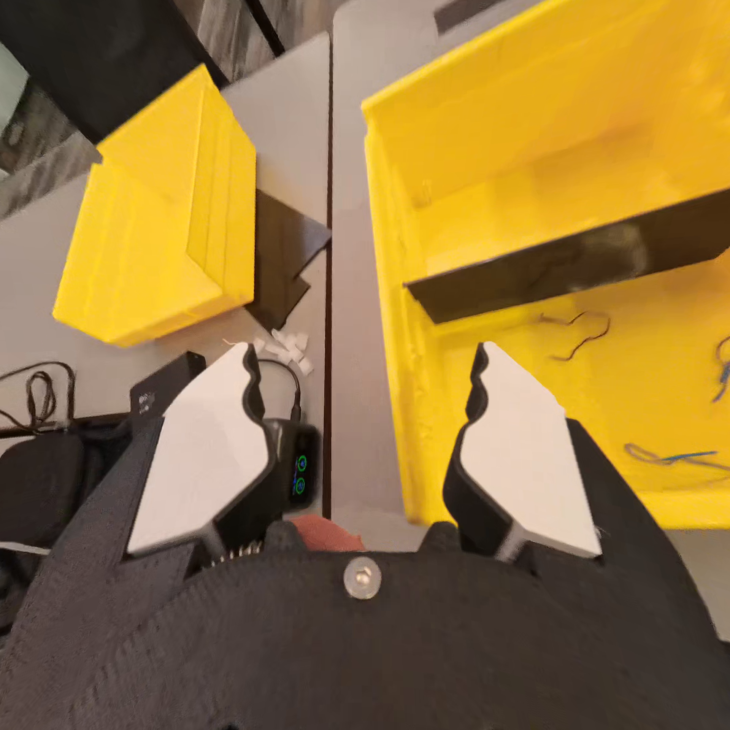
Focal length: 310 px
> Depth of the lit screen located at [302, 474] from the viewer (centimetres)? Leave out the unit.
26.4
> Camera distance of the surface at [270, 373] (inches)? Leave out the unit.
13.3
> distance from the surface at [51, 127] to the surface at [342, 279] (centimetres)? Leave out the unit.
493.6
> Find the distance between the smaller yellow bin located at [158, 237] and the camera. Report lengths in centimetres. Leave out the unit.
48.3
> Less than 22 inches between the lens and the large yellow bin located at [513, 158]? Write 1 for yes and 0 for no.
1
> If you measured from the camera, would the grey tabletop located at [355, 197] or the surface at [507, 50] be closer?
surface at [507, 50]
